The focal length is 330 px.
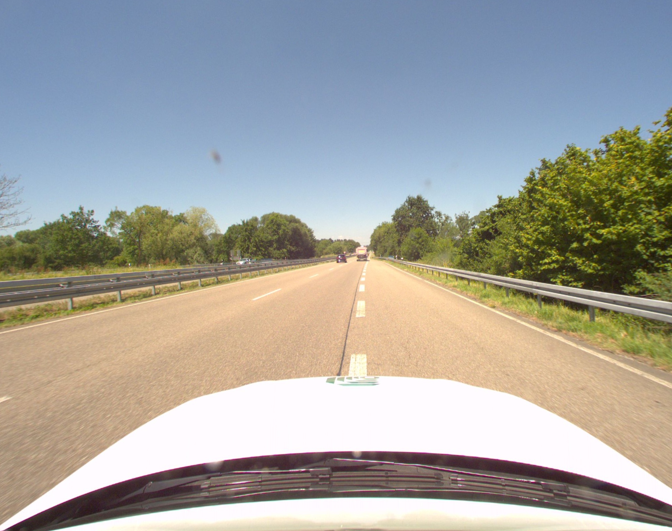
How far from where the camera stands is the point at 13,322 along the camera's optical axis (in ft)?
27.0

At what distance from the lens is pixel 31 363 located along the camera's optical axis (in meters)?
5.08

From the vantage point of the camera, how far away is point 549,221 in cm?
1021

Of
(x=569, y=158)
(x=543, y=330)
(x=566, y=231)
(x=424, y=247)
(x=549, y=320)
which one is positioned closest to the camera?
(x=543, y=330)

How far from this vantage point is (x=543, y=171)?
993 centimetres

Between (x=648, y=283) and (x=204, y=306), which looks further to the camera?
(x=204, y=306)

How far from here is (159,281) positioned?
14.7 metres

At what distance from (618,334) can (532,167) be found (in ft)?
23.7

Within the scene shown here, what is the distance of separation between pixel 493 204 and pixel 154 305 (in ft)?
56.6

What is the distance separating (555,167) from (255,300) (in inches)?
460

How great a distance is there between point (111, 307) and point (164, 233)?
47.1 meters

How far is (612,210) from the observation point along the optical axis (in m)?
9.43

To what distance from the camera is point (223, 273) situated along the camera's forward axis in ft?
68.3

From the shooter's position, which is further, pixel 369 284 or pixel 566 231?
pixel 369 284

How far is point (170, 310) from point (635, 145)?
14065mm

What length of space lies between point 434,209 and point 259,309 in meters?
54.5

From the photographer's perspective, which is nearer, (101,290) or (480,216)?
(101,290)

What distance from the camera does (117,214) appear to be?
48156 mm

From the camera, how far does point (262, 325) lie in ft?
24.1

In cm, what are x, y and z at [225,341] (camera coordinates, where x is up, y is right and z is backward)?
(-135, -199, -606)

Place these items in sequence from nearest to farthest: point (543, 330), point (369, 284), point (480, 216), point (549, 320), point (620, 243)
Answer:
1. point (543, 330)
2. point (549, 320)
3. point (620, 243)
4. point (369, 284)
5. point (480, 216)

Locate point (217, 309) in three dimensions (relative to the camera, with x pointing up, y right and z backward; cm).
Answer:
(-125, -345, -976)

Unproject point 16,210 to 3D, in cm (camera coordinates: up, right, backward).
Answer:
(425, -2478, -2622)
